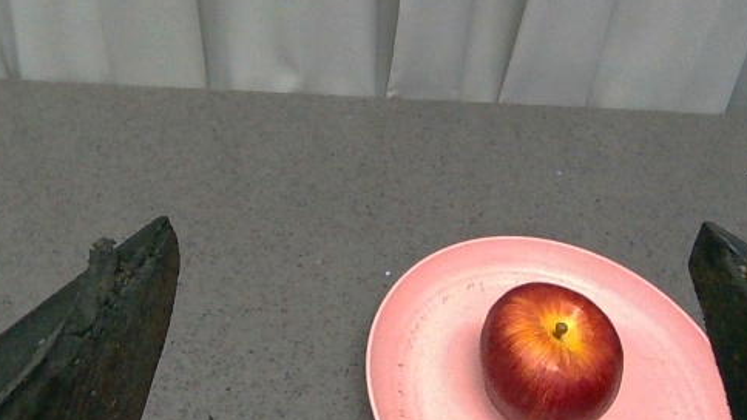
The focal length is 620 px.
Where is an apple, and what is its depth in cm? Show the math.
Position in the image: (550, 343)
Endpoints: (480, 360), (622, 360)
Size in pixels = 622 − 480 = 142 px
Real size ≈ 7.8 cm
Depth = focal length × real size ÷ size in pixels = 620 × 7.8 ÷ 142 = 34.1 cm
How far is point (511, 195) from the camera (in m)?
0.566
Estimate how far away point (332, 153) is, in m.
0.605
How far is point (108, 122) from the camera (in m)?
0.626
